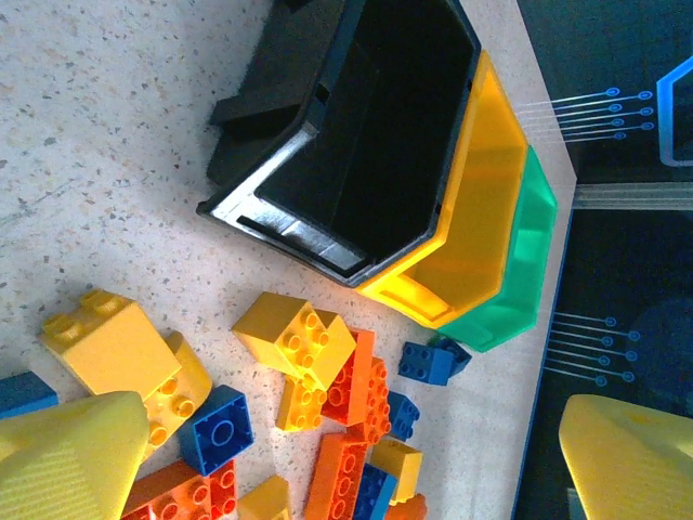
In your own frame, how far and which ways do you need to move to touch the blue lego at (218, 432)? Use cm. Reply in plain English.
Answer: The displacement from the fingertips to the blue lego at (218, 432) in the end-effector frame is 7.1 centimeters to the left, 10.9 centimeters down and 8.7 centimeters forward.
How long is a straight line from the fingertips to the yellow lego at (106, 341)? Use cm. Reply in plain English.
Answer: The gap between the jaw tips and the yellow lego at (106, 341) is about 11.6 centimeters.
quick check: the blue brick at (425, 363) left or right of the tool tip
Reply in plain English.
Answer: For alignment with the blue brick at (425, 363), the direction of travel is right.
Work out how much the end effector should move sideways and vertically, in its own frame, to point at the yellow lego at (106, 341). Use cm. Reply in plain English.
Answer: The alignment correction needed for the yellow lego at (106, 341) in the gripper's own frame is 9.5 centimeters to the left and 2.9 centimeters down.
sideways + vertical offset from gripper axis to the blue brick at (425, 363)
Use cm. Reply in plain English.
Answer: The in-plane displacement from the gripper axis to the blue brick at (425, 363) amounts to 6.4 centimeters to the right and 17.8 centimeters down.
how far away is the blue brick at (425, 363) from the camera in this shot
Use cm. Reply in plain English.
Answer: From the viewpoint of this photo, the blue brick at (425, 363) is 37.2 centimeters away.
